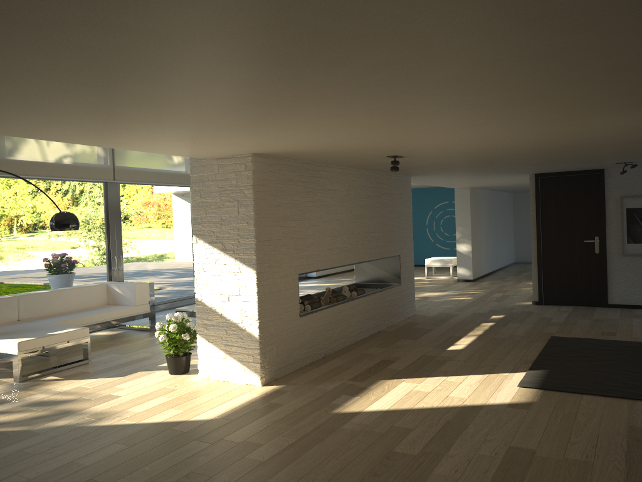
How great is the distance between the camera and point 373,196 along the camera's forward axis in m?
6.73

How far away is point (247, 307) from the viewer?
15.4 ft

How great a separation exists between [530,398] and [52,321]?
195 inches

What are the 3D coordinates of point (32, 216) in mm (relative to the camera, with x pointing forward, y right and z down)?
(7257, -3769, -222)

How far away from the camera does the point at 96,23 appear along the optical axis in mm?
1594

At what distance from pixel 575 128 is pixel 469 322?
12.1ft

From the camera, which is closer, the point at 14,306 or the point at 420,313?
the point at 14,306

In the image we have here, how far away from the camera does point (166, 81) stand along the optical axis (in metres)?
2.26

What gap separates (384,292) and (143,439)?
3.93 m

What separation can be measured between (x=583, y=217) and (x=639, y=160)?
138cm

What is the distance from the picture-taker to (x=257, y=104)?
2.75 m

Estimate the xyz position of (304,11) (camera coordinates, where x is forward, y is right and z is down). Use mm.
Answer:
(1563, -47, -624)

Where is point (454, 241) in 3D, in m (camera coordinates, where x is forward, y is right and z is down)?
(15.12, 3.62, 0.22)

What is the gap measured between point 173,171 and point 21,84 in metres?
7.31

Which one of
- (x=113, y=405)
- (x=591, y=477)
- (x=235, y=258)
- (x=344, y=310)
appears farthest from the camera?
(x=344, y=310)

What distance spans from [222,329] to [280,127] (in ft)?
6.99

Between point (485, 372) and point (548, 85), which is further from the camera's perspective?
point (485, 372)

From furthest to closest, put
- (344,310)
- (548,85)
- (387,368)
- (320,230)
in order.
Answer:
(344,310) → (320,230) → (387,368) → (548,85)

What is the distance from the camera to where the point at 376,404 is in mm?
4104

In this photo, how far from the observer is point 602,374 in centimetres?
458

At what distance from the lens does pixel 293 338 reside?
5.10 meters

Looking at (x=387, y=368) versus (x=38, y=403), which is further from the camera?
(x=387, y=368)

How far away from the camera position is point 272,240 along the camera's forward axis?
4864 mm
